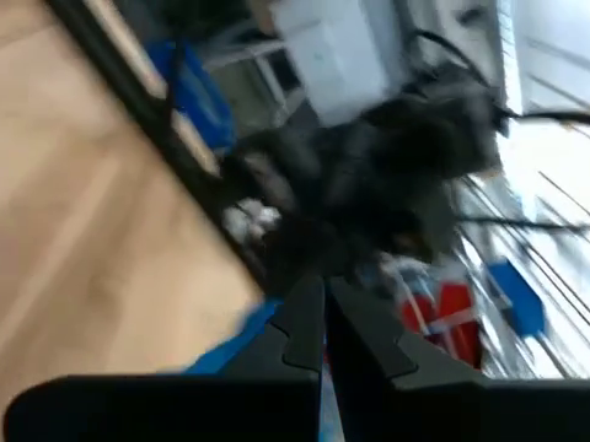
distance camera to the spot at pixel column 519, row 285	297.1 centimeters
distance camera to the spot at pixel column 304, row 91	390.9 centimeters
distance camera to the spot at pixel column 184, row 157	57.2 centimeters
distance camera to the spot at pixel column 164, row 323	40.4 centimeters
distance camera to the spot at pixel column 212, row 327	49.5 centimeters
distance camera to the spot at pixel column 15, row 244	27.6 centimeters
